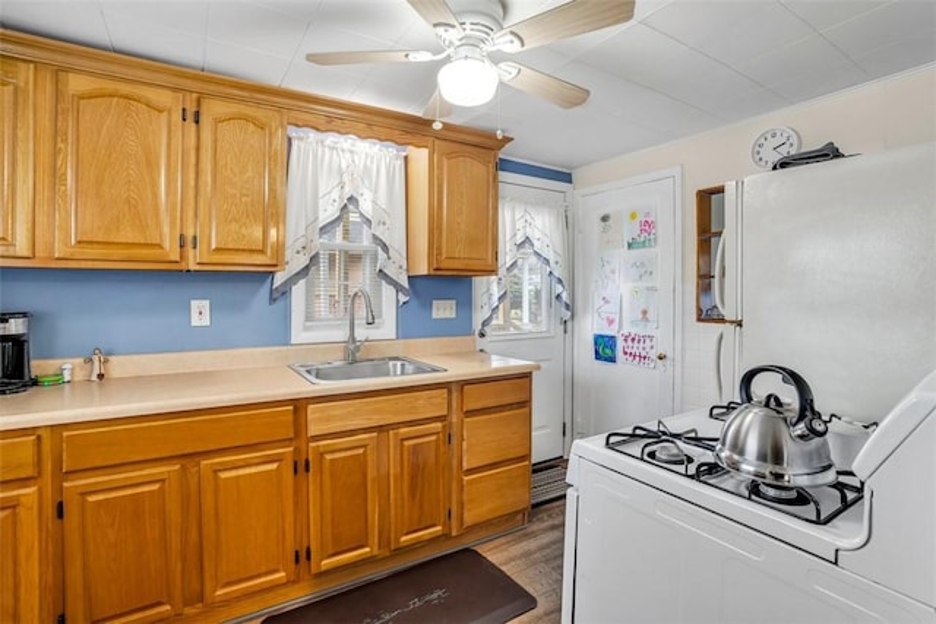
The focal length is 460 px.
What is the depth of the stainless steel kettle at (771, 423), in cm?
95.3
